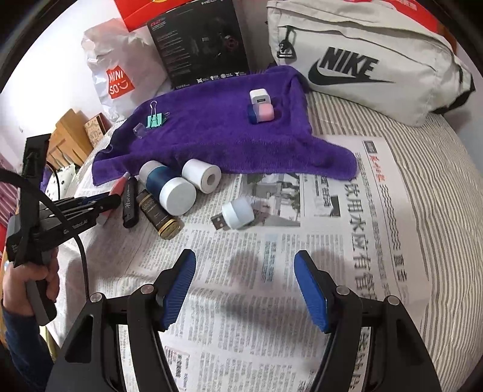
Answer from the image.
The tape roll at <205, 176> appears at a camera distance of 0.174 metres.
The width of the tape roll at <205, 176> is 0.026 metres.
